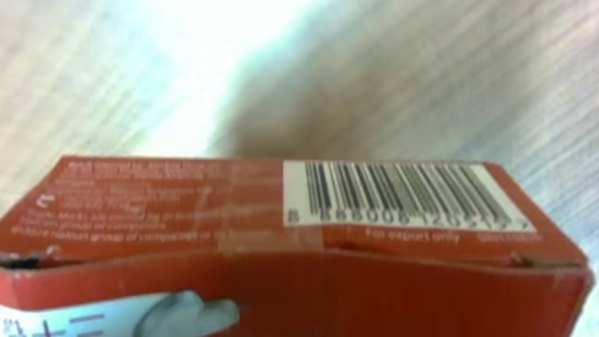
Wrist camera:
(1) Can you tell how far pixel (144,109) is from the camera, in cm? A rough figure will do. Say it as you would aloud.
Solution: seventeen centimetres
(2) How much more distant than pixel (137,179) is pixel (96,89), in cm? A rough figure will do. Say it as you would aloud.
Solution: ten centimetres
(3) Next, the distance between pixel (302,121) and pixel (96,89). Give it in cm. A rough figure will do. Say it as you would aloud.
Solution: eight centimetres
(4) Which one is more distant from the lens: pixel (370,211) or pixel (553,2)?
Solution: pixel (553,2)
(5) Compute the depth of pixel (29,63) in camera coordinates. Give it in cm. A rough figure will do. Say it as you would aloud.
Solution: seventeen centimetres
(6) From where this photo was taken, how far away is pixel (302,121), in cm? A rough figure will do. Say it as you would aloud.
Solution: seventeen centimetres
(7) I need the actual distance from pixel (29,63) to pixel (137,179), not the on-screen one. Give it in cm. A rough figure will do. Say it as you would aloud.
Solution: thirteen centimetres
